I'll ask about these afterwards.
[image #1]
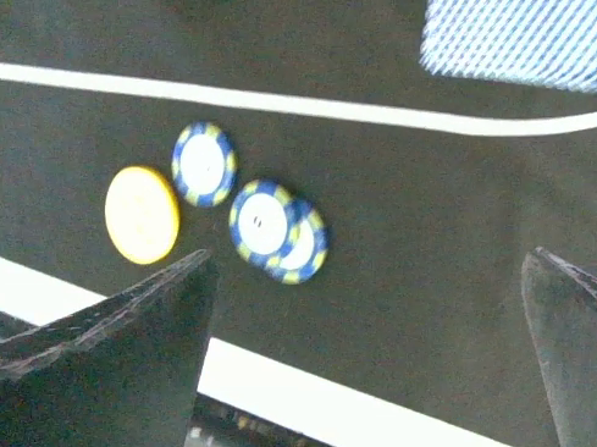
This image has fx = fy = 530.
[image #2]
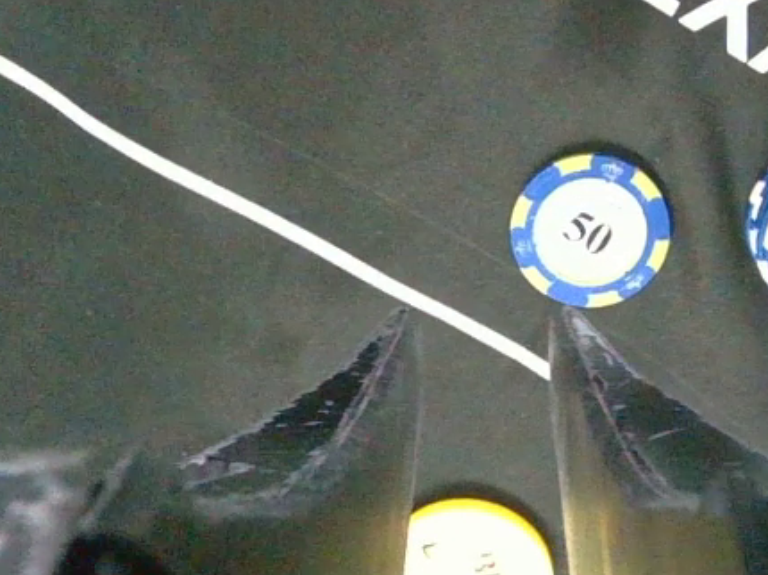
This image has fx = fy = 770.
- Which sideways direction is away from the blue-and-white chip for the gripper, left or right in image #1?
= right
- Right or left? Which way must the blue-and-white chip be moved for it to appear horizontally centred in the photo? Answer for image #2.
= left
